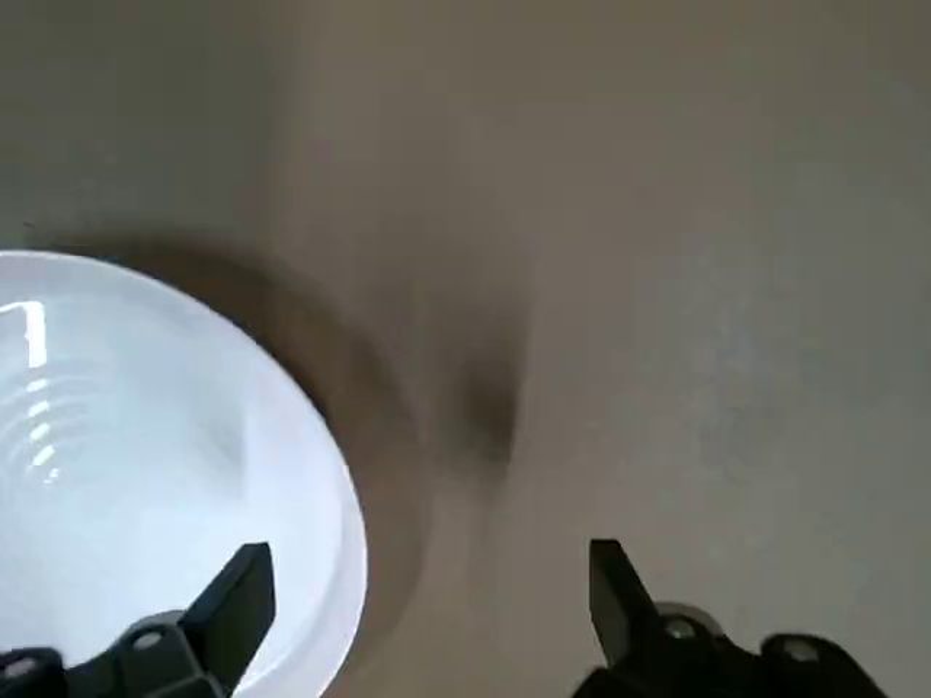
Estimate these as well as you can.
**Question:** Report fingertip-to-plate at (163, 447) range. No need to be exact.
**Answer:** Roughly 10 centimeters.

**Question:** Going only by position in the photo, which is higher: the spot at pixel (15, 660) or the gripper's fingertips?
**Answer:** The gripper's fingertips.

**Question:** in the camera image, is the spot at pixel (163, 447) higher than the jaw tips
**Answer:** Yes.

